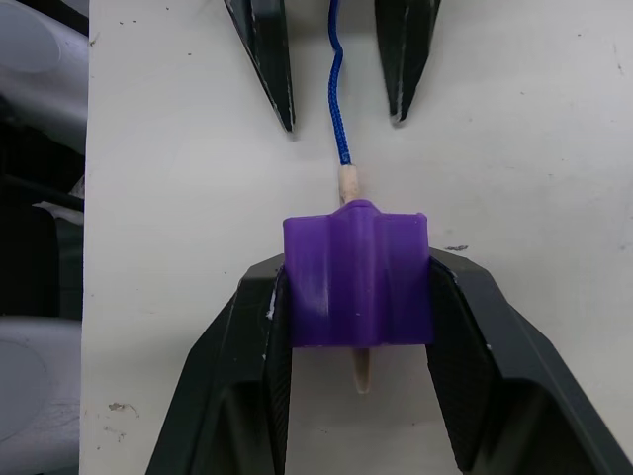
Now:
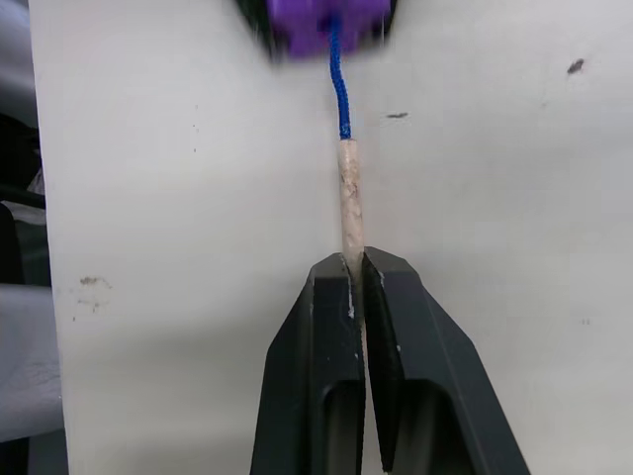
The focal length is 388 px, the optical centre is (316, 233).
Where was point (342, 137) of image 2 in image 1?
moved
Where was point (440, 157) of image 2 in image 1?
hidden
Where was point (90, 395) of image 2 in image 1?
out of view
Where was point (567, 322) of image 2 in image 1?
out of view
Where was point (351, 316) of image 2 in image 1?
on the gripper
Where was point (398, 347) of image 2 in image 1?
on the gripper
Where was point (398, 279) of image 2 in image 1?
on the gripper
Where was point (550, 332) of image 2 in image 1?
out of view
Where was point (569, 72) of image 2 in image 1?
out of view
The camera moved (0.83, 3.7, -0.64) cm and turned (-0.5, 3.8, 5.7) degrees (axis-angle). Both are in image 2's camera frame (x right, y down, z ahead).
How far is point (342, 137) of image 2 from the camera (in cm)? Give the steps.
Same point in image 1: it moved, so can't triangulate
Depth: about 10.7 cm
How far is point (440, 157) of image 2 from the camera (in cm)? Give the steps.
Same point in image 1: hidden, so can't triangulate
Depth: about 10.6 cm
